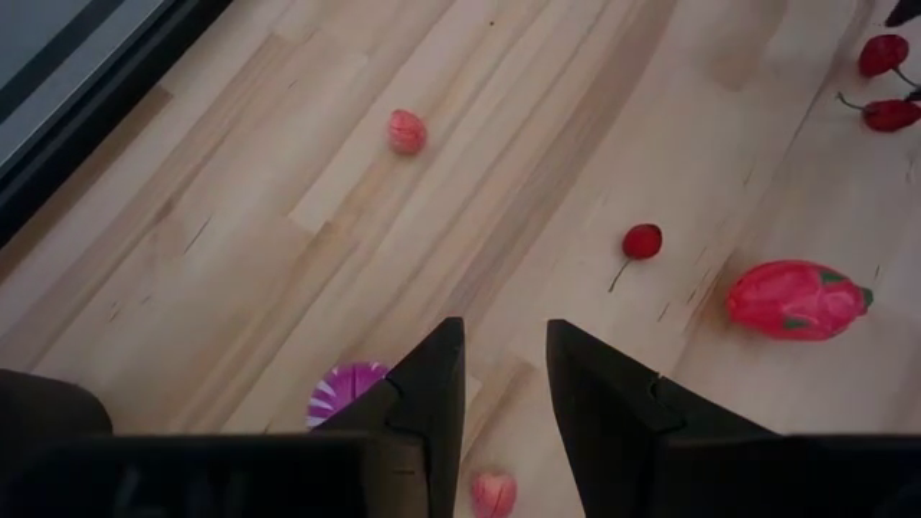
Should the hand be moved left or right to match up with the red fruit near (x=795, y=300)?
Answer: Right
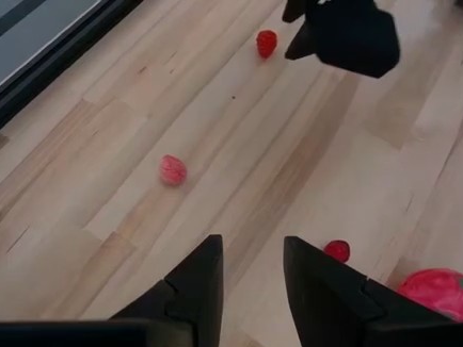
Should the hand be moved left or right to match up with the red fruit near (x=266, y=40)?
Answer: Right
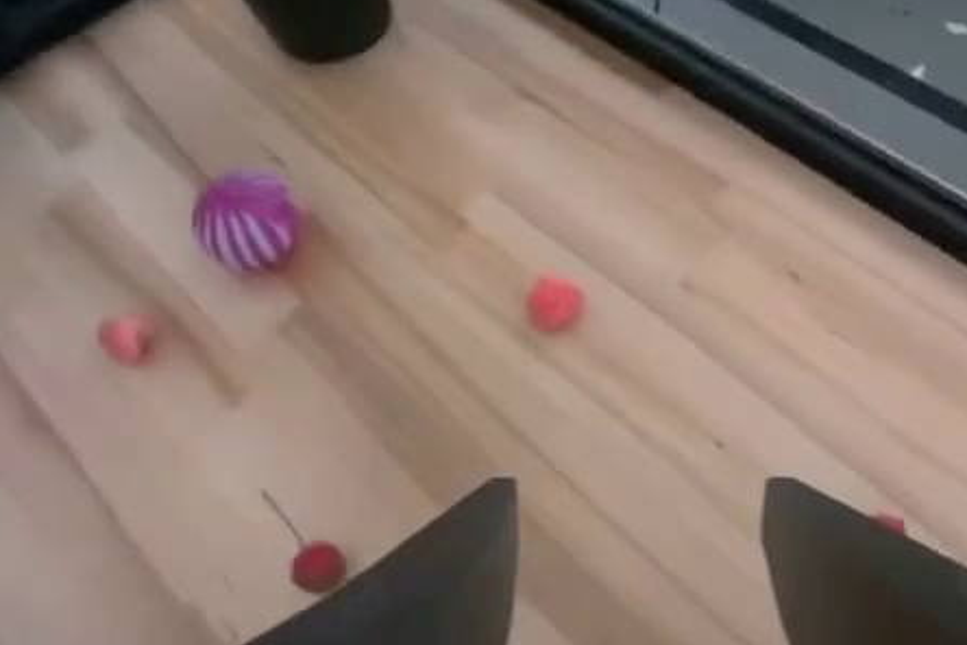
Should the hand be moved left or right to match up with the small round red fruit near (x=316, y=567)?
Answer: Left
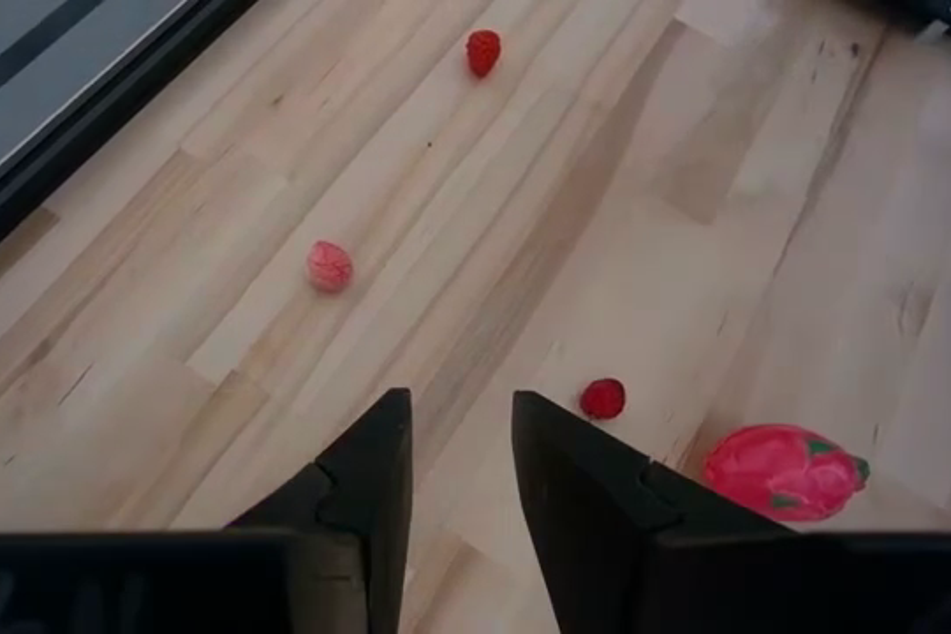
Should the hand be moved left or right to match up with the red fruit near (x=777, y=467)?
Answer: Right
